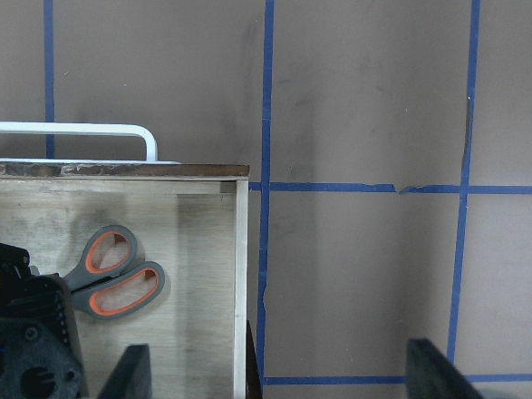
Moving forward 10 inches along where it's aimed, does the hand stay short of the scissors? -> No
Lateral offset, tool tip to the scissors? -> 5.2 inches left
